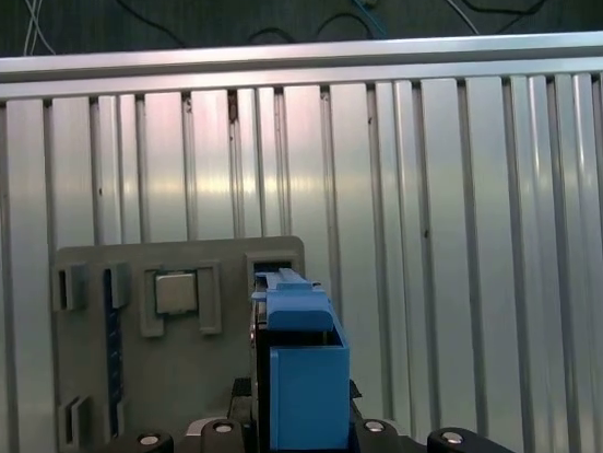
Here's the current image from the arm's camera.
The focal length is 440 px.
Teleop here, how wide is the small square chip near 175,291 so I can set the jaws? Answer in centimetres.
3 centimetres
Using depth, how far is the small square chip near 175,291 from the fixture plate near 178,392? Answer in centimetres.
8 centimetres
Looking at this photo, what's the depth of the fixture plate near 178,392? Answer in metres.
0.36 metres
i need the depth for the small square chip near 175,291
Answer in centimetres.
35 centimetres
